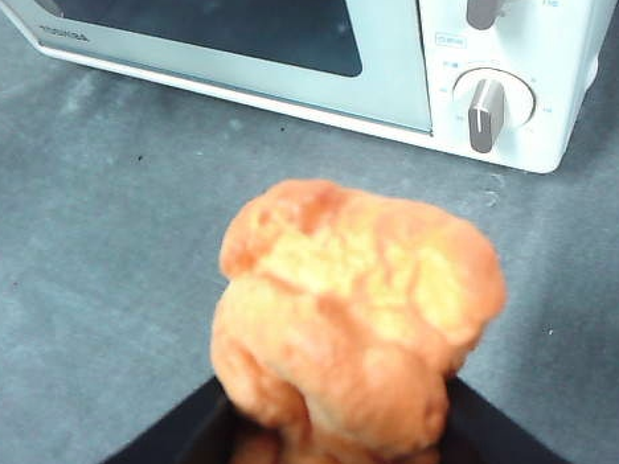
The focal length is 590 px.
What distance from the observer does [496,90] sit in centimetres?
25.7

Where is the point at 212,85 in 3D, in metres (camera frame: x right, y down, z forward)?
(-0.061, -0.093, 0.380)

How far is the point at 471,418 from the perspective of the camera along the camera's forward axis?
0.307ft

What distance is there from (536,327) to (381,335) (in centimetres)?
22.8

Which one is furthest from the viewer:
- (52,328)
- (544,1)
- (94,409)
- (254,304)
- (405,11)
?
(52,328)

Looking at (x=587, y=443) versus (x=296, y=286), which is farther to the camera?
(x=587, y=443)

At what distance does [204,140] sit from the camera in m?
0.40

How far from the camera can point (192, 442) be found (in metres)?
0.09

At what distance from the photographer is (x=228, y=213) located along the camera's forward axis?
1.217ft

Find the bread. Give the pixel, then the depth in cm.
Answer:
[352,292], 9.5 cm

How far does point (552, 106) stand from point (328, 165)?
0.15m

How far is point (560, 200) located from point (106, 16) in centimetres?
30.7

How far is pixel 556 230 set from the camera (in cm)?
31.6

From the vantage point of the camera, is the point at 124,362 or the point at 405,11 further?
the point at 124,362

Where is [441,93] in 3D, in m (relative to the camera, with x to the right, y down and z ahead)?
(0.062, -0.065, 0.279)

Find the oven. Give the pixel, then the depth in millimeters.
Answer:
(386,41), 268 millimeters

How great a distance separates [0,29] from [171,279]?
1.009 ft

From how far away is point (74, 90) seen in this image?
1.496 feet

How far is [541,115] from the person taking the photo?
10.56 inches
